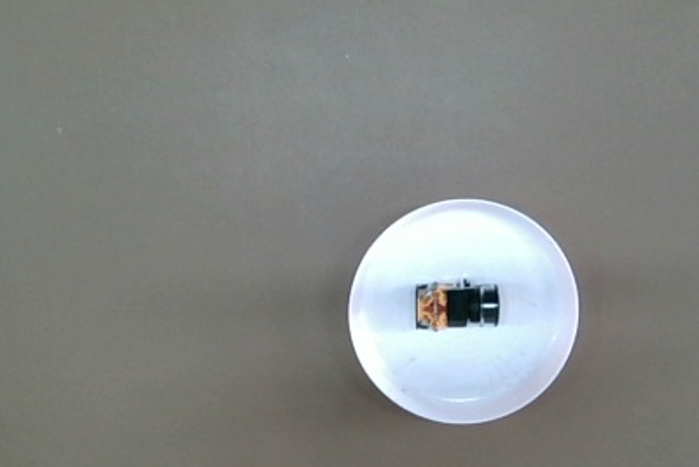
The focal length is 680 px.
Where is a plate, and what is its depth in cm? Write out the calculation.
Pixel: (474, 375)
Edges: (348, 311), (577, 311)
Size in the image = 577 - 348 = 229 px
True size ≈ 18.6 cm
Depth = focal length * true size / size in the image = 680 * 18.6 / 229 = 55.2 cm
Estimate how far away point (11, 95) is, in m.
0.544
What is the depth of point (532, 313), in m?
0.559
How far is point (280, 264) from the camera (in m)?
0.562
